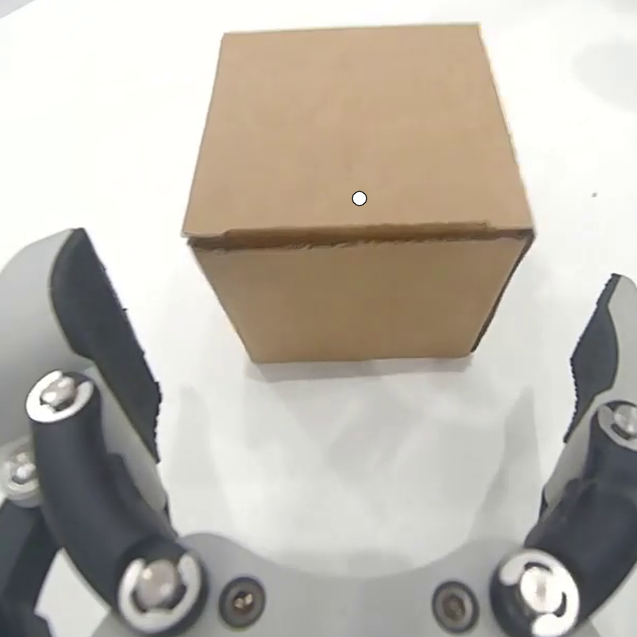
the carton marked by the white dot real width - 8.2 cm
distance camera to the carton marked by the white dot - 12.2 cm
